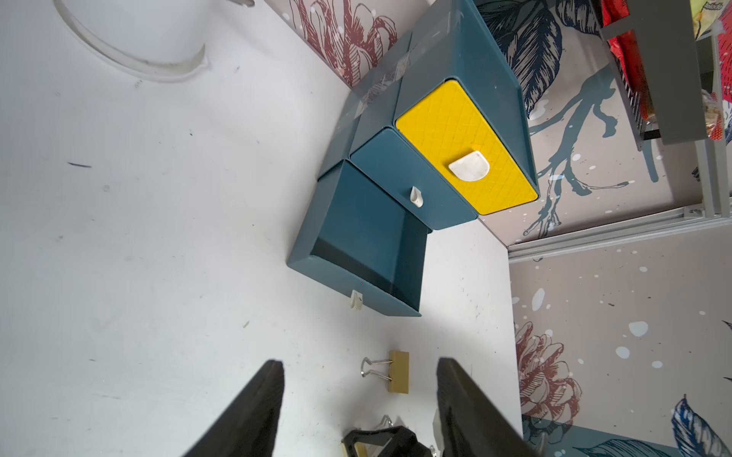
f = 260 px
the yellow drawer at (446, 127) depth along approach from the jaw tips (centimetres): 20.4
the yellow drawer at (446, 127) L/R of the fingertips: right
